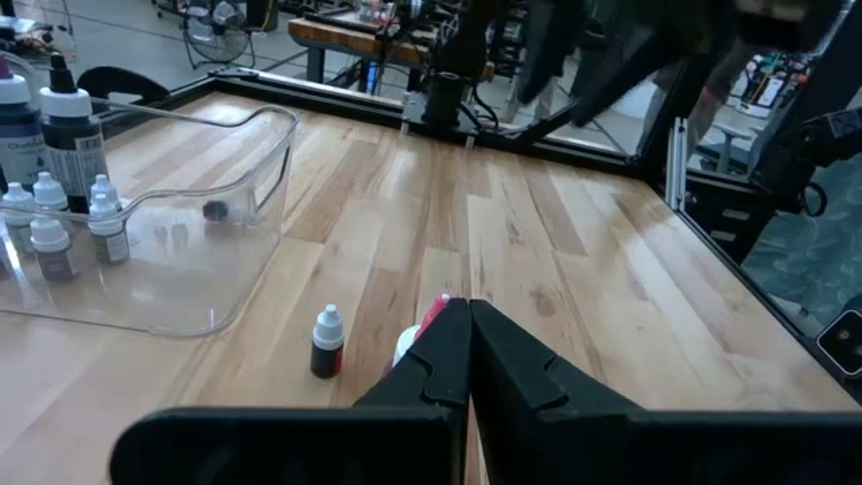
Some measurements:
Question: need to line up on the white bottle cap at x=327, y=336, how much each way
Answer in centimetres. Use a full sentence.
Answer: Centering the claw on the white bottle cap at x=327, y=336 means moving it 7.3 cm to the left and 8.1 cm down.

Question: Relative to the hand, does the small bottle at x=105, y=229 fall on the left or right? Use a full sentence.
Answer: Relative to the end effector, the small bottle at x=105, y=229 falls on the left.

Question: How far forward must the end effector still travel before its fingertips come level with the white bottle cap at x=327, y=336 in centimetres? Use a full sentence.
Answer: Only counting the approach direction, the white bottle cap at x=327, y=336 is forward of the fingertip plane by 12.6 cm.

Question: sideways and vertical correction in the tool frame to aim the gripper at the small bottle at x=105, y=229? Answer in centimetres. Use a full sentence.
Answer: To line the gripper up with the small bottle at x=105, y=229 in its own frame, it should move 21.6 cm to the left and 2.6 cm down.

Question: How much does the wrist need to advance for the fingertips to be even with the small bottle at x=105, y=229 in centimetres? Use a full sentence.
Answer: Projected onto the approach axis, the distance from the fingertips to the small bottle at x=105, y=229 comes to 16.0 cm.

